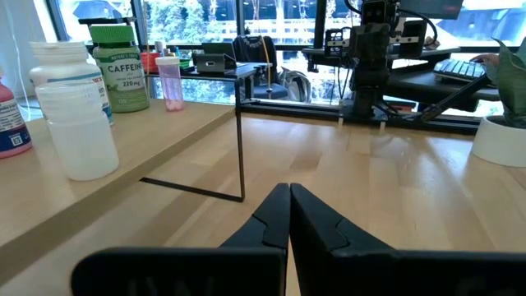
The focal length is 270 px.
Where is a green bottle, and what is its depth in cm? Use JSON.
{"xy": [116, 53], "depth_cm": 29.8}
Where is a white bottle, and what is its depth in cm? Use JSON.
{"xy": [68, 98], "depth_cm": 16.1}
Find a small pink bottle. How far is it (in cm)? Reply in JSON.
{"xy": [15, 139], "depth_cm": 21.5}
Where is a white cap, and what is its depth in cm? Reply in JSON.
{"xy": [163, 61], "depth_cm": 30.0}
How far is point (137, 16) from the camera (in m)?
2.916
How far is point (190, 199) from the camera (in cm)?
41.7
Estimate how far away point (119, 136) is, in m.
0.260
